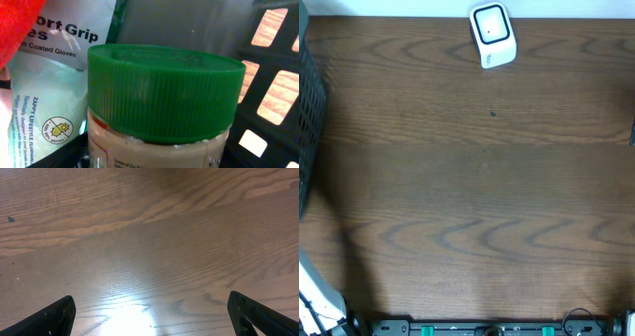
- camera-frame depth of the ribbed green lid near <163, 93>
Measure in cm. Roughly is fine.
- 5 centimeters
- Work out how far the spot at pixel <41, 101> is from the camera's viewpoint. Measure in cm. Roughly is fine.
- 7 centimeters
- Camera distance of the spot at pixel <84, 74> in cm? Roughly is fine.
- 8 centimeters
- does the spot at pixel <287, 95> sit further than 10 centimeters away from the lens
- nope
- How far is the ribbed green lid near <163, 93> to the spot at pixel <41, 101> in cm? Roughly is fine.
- 6 centimeters
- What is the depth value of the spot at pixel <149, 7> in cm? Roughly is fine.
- 9 centimeters
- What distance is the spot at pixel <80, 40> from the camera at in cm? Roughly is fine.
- 8 centimeters
